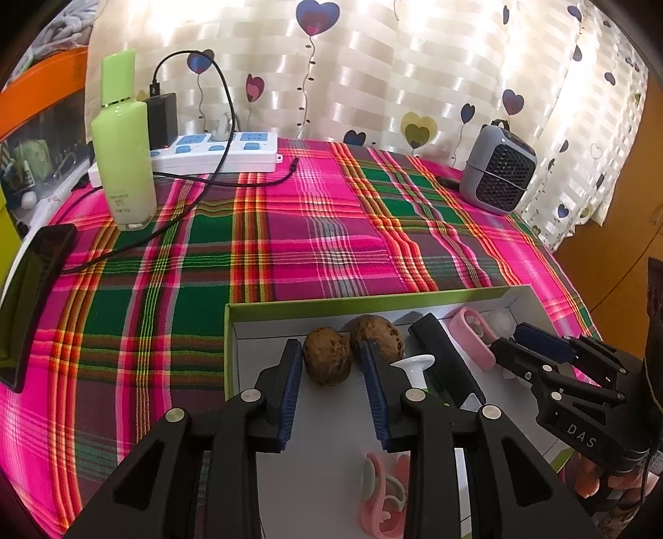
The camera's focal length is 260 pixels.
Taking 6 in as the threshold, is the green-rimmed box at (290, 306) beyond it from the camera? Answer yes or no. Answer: no
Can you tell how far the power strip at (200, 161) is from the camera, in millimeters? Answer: 229 mm
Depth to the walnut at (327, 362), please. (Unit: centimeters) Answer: 11.3 cm
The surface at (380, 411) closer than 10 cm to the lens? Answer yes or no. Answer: yes
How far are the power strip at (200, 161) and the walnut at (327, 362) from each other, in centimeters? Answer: 24.7 cm
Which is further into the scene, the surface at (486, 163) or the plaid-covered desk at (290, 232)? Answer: the surface at (486, 163)
